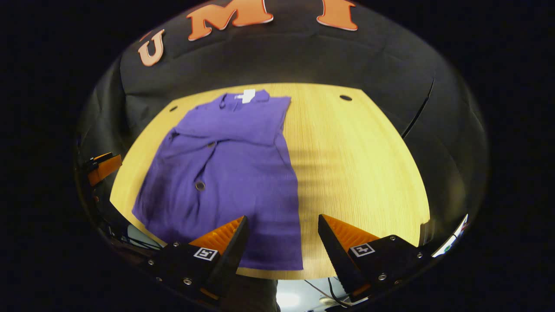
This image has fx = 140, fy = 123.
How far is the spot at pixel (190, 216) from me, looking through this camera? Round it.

20 cm

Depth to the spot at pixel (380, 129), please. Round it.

35 cm

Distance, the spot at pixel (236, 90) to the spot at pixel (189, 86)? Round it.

30 cm

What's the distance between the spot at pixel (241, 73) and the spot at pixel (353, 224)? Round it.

73 cm

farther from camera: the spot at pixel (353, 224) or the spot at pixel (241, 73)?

the spot at pixel (241, 73)

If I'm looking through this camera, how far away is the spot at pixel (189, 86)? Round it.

54 cm

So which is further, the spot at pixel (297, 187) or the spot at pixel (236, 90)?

the spot at pixel (236, 90)

